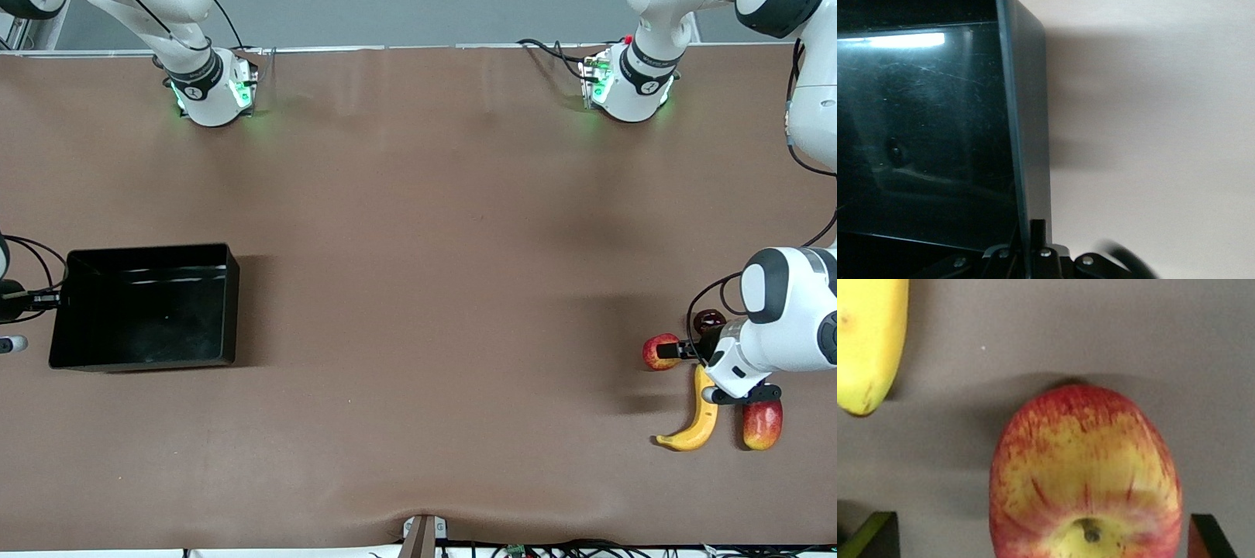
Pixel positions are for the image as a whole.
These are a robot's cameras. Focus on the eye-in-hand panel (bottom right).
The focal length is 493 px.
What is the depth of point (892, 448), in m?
0.208
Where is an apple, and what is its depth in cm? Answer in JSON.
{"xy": [1085, 515], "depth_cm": 15.2}
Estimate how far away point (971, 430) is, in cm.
20.9
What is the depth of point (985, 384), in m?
0.204
